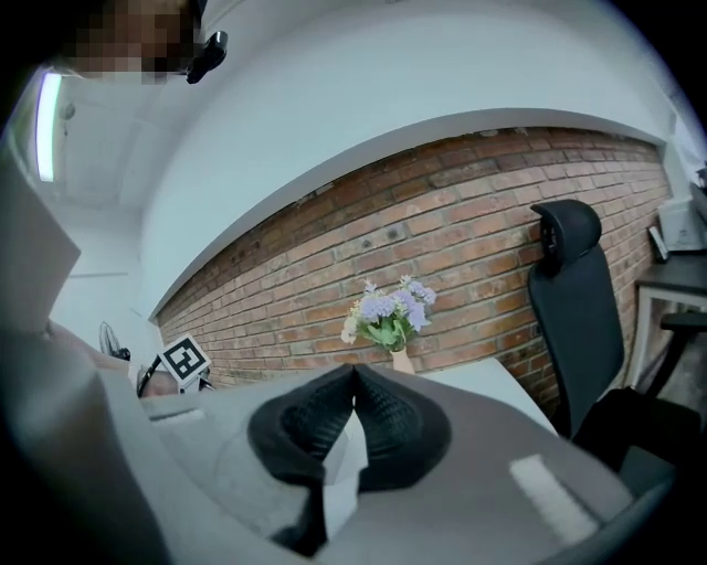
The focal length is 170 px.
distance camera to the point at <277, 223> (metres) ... 0.619
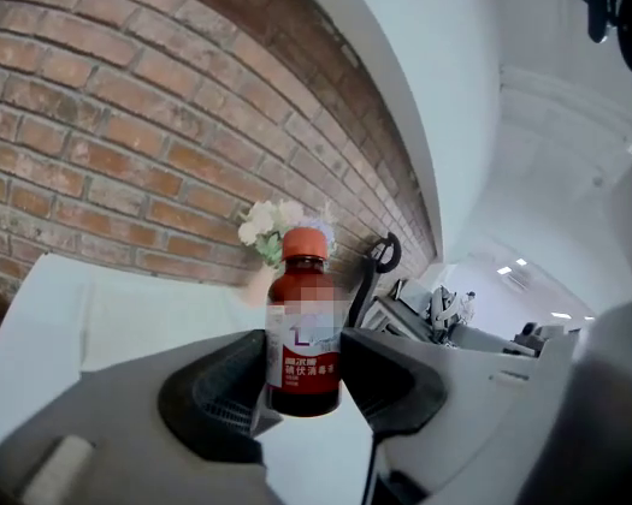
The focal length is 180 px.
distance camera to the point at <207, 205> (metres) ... 0.338
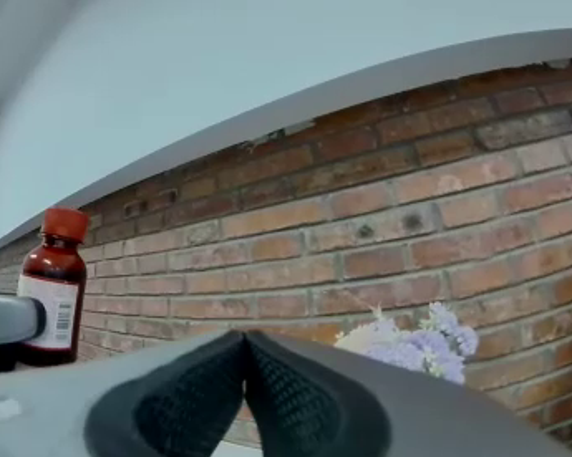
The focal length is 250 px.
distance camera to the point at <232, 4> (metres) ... 0.427
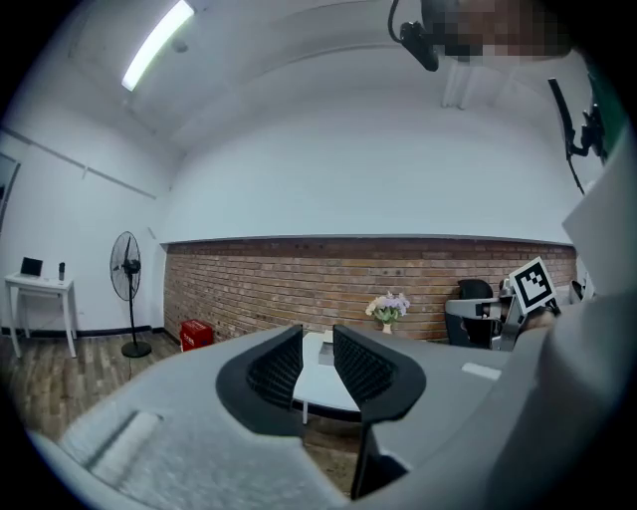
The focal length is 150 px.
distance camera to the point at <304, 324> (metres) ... 1.033
